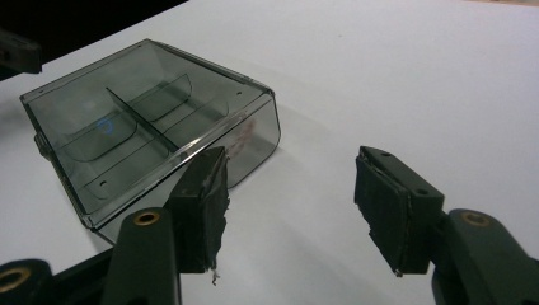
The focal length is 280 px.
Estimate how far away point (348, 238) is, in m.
0.150
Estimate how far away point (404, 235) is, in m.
0.072
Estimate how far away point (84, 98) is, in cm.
25.8
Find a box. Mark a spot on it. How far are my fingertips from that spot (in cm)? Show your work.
Where the fingertips would meet: pixel (290, 168), depth ≈ 11.2 cm
Box: pixel (154, 104), depth ≈ 27.3 cm
Ahead = object depth - fingertip depth = 27.3 - 11.2 = 16.1 cm
Right of the fingertips ≈ -12.2 cm
Down from the fingertips ≈ -5.3 cm
Distance = √(ahead² + right² + down²) = √(16.1² + (-12.2)² + (-5.3)²) = 20.9 cm
